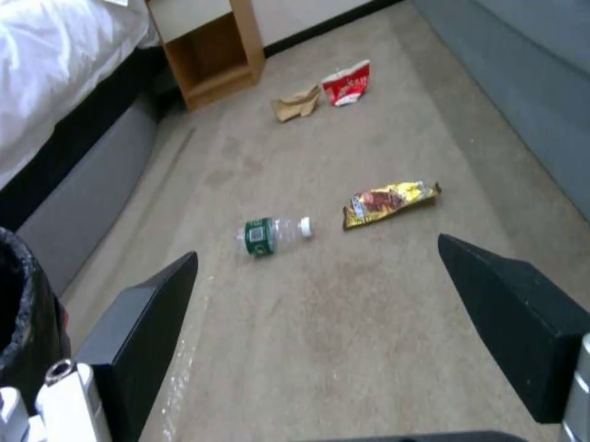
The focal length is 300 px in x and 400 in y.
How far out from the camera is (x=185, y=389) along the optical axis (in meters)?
0.549

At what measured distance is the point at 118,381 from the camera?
0.073 metres

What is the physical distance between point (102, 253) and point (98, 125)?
0.388 metres

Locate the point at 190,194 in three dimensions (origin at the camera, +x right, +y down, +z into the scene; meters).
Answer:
(-0.345, -0.060, 1.021)

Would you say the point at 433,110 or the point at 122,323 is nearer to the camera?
the point at 122,323

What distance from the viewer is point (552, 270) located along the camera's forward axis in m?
0.458

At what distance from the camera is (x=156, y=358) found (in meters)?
0.091

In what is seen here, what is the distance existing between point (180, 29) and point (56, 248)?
925 mm

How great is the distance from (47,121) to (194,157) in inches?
18.26

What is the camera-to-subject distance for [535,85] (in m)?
0.547

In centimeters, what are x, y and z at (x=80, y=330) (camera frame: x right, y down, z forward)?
(-53.7, 21.2, 76.3)

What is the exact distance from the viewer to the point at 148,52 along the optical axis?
58.51 inches

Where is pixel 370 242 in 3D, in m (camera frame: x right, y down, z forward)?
(0.156, 0.037, 0.617)

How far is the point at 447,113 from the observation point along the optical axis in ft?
2.669

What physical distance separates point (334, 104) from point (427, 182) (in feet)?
1.613

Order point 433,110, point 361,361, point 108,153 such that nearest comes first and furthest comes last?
point 361,361 → point 433,110 → point 108,153

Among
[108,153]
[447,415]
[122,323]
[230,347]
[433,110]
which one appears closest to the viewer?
[122,323]

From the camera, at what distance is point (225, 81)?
5.036ft

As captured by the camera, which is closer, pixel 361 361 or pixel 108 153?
pixel 361 361

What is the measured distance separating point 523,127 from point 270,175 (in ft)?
2.043

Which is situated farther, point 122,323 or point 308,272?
point 308,272

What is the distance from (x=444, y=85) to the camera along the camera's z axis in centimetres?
90.8

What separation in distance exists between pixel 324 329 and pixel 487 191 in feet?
1.258
